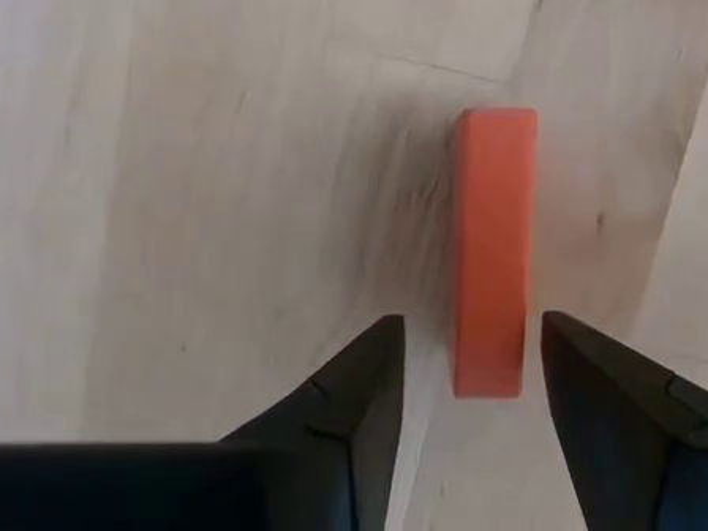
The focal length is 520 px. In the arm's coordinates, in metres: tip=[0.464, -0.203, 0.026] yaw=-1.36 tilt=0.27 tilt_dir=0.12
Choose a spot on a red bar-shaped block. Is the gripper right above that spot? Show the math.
Red bar-shaped block: pixel (495, 233)
Going straight down, the gripper lands at: (468, 335)
Gap right in the image: about 0.006 m
Gap up in the image: about 0.021 m
Image right, in the arm's axes = (cos(yaw), sin(yaw)) = (cos(-1.36), sin(-1.36)) = (0.209, -0.978)
Image up, in the arm's axes = (-sin(yaw), cos(yaw)) = (0.978, 0.209)
Move = gap right * image right + gap up * image up = 0.006 * (0.209, -0.978) + 0.021 * (0.978, 0.209) = (0.022, -0.001) m
New position = tip + move = (0.464, -0.203) + (0.022, -0.001) = (0.486, -0.204) m
Distance to move = sqrt(0.022^2 + (-0.001)^2) = 0.022 m
Lined up (within 0.02 m)? 0.022 >= 0.02, so no
